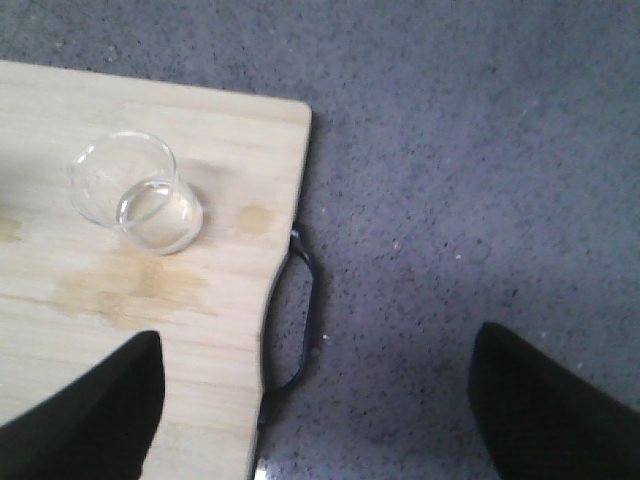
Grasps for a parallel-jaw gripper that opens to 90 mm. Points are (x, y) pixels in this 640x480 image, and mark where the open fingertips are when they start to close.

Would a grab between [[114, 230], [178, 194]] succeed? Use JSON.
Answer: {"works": false, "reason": "too_narrow"}

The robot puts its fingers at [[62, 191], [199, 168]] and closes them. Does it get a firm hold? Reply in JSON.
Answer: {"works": true}

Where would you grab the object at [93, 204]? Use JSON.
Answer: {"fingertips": [[62, 221], [196, 154]]}

